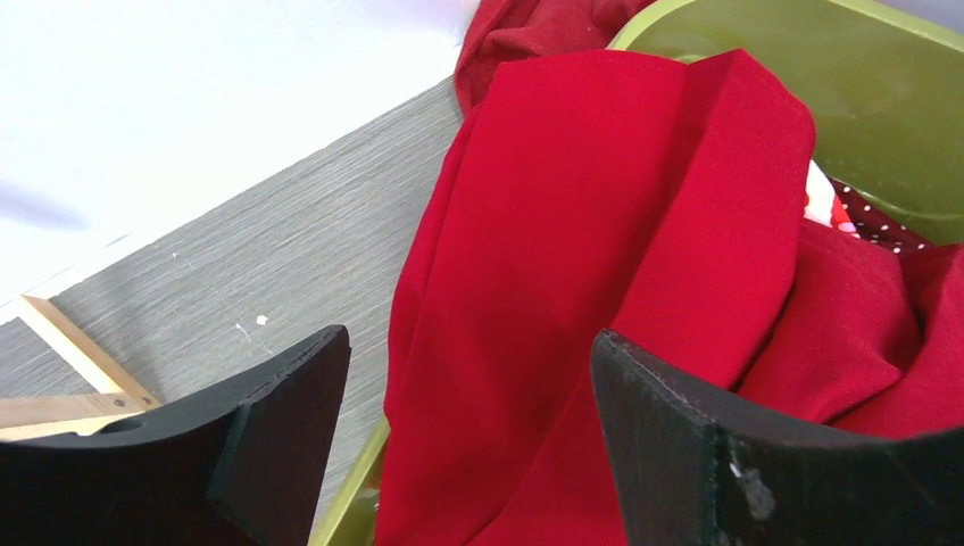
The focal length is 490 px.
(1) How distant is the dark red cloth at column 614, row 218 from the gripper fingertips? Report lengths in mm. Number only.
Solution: 74
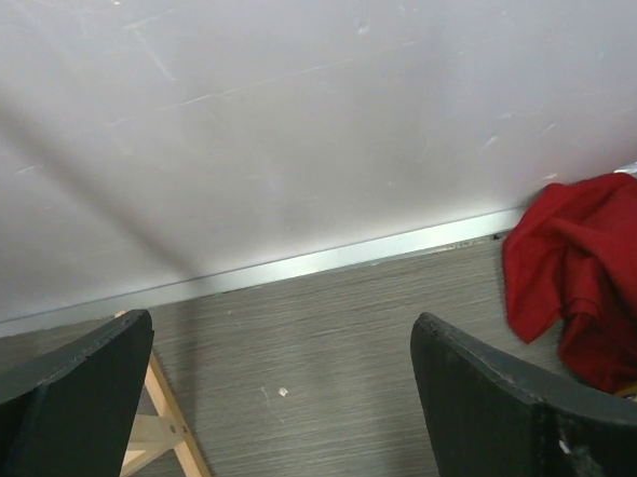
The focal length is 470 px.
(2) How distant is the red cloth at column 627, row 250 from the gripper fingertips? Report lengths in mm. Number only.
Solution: 332
